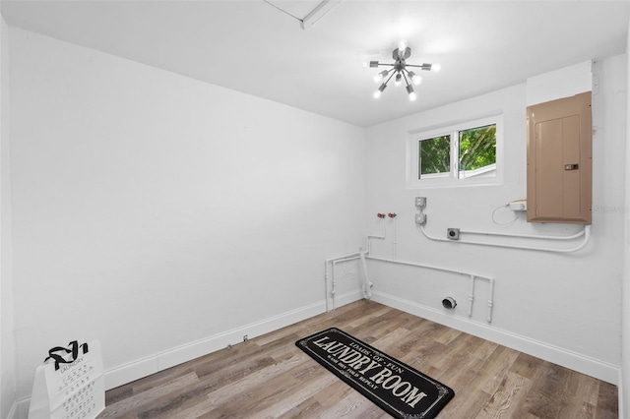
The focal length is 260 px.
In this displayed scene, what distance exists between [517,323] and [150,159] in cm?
355

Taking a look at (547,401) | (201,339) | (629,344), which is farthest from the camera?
(201,339)

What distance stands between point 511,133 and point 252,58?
2442 millimetres

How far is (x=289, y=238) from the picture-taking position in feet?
9.84

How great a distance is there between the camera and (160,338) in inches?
84.9

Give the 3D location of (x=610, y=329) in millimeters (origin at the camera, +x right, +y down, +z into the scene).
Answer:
(2263, 915, 2004)

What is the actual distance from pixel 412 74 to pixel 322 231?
6.54 feet

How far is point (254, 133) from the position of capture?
2.70 metres

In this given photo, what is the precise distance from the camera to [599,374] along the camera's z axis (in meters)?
2.02

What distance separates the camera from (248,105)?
104 inches

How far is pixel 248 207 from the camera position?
2668 millimetres

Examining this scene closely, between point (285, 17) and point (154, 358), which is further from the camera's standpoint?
point (154, 358)

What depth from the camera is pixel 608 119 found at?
2.01 metres

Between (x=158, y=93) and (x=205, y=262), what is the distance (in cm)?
148

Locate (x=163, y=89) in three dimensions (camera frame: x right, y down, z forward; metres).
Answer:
(-1.25, -1.00, 2.18)

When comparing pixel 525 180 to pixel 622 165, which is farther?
pixel 525 180

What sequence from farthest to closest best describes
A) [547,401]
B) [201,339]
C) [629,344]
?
[201,339] → [547,401] → [629,344]

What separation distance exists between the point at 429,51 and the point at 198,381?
303 cm

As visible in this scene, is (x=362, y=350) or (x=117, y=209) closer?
(x=117, y=209)

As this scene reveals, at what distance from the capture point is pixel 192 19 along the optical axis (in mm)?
1598

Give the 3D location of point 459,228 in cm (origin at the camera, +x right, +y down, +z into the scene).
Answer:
(158, 21, 287)

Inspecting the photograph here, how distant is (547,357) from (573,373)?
0.18 metres

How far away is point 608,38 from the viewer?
5.83 ft
